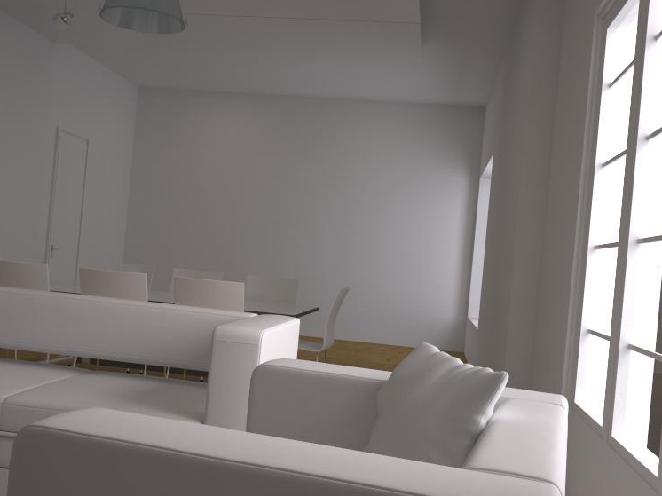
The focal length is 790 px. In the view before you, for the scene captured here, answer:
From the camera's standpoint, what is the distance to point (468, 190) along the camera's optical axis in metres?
11.2

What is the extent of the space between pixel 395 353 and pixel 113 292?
5660 mm

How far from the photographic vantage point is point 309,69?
9925 millimetres

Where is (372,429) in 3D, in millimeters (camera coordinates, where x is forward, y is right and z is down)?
(1845, 96, 427)

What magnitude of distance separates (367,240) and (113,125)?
13.1ft

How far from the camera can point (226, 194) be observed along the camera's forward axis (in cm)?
1169

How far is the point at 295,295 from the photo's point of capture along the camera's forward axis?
7.03 metres

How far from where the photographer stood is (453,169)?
11290 mm

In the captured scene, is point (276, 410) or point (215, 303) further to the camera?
point (215, 303)

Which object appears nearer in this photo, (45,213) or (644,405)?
(644,405)

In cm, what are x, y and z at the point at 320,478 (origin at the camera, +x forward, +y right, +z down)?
(101, -1, 30)

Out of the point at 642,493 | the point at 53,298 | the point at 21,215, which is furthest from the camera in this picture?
the point at 21,215

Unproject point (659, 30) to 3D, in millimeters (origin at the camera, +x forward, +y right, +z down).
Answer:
(3103, 1275, -844)

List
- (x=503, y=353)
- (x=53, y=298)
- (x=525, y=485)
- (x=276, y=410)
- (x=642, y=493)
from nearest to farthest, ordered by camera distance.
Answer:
(x=525, y=485) → (x=276, y=410) → (x=642, y=493) → (x=53, y=298) → (x=503, y=353)

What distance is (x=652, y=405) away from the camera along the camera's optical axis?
2741 millimetres

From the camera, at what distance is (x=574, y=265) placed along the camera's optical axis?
4.02 meters

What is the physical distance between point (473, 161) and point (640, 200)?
8.25m

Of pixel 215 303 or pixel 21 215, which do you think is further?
pixel 21 215

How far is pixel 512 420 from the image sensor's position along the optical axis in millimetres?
1494

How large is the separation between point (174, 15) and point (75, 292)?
8.49 ft

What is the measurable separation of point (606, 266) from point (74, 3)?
576 cm

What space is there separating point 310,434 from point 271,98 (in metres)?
10.1

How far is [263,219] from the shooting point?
1161 cm
